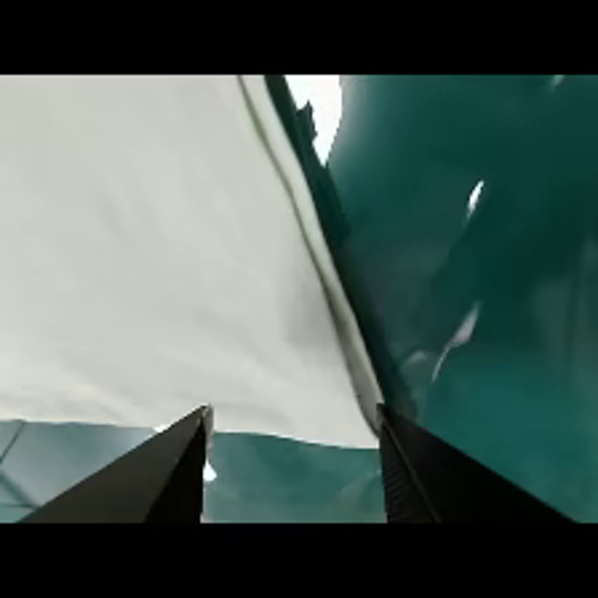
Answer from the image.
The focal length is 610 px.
Measured from the camera, the farther of the point at (92, 492) and the point at (118, 118) is the point at (118, 118).
Relative to the camera, the point at (140, 158) sits at a depth of 7 in.
Looking through the camera, the point at (81, 110) is about 7 in away.
The estimated depth of the point at (182, 433) from the camera is 6 in.
From where the picture was taken, the point at (519, 108) is about 6 in away.
Seen from the camera, the point at (185, 449) lies at a depth of 5 in.
In the real scene, the point at (140, 158) and the point at (185, 449) are separated by 3 in, point to point.
